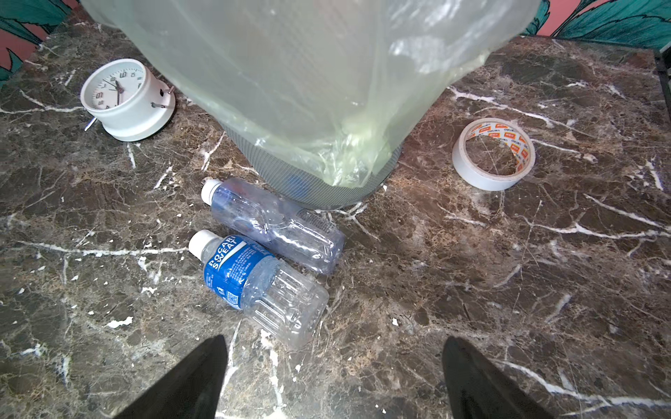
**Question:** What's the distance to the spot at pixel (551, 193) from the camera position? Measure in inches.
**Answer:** about 11.8 inches

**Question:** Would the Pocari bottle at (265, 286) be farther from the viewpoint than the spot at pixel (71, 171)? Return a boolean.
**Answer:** false

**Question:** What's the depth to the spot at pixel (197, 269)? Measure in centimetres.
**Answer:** about 29.8 centimetres

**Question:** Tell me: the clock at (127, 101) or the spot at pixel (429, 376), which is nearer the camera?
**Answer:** the spot at pixel (429, 376)

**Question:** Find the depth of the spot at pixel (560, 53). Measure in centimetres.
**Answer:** about 37.8 centimetres

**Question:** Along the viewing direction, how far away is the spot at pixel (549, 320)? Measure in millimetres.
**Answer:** about 252 millimetres

